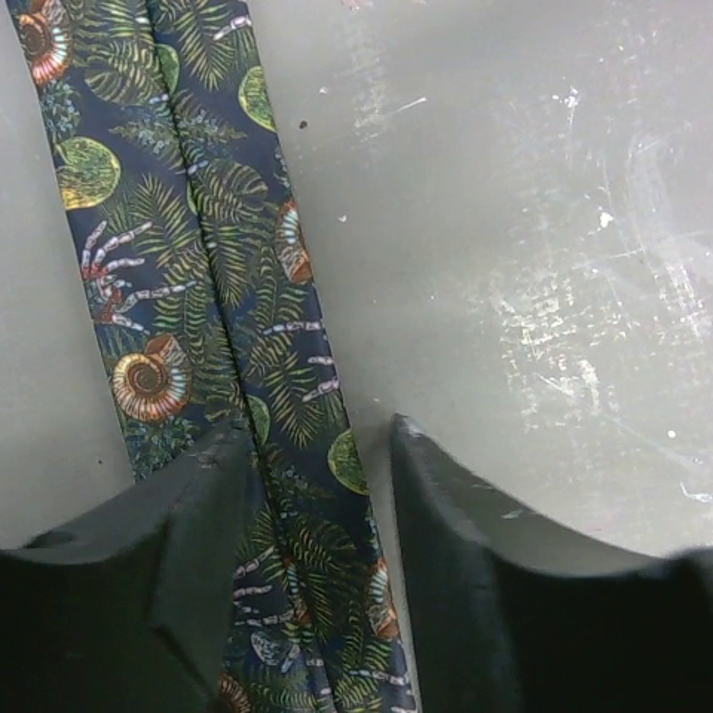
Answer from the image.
Straight-line range from the fingertips to the dark paisley fabric at (180, 207): 6.4 centimetres.
